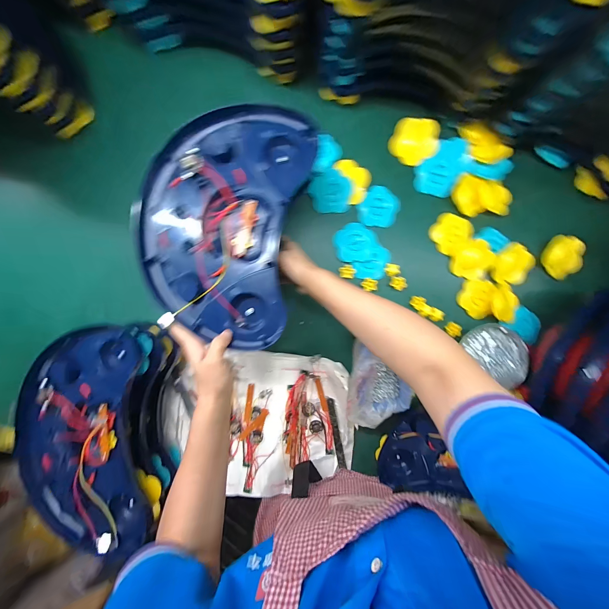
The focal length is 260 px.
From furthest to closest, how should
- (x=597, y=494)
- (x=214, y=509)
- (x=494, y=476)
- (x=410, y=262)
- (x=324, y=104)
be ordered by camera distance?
(x=410, y=262)
(x=324, y=104)
(x=214, y=509)
(x=494, y=476)
(x=597, y=494)

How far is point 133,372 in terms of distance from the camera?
1.334 feet

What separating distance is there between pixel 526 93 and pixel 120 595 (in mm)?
814

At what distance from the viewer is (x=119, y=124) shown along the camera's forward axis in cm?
53.8

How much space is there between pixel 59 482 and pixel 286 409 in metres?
0.383

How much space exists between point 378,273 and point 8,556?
5.417ft

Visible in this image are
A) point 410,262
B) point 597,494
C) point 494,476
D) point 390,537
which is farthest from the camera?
point 410,262

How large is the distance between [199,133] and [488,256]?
1.854 ft

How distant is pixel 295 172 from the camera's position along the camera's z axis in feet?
1.252

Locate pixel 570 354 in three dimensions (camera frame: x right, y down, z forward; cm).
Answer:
(45.3, 8.5, 43.7)

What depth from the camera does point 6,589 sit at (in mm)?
937

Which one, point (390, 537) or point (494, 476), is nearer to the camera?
point (494, 476)

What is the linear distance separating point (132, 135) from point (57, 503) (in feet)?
2.290

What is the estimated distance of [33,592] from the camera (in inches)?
38.85

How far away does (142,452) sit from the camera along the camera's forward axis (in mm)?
432

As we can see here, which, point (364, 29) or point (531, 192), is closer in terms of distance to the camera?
point (364, 29)

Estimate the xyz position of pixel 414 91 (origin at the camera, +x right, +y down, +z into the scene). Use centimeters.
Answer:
(20.4, -39.2, 47.3)

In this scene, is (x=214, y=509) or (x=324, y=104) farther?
(x=324, y=104)

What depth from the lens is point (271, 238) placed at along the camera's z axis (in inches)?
14.43

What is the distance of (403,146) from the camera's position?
498mm

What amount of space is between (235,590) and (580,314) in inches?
24.51

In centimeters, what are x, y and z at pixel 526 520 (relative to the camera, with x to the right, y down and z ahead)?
(14.3, 13.8, 16.4)

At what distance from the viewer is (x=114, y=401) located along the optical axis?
1.300 feet
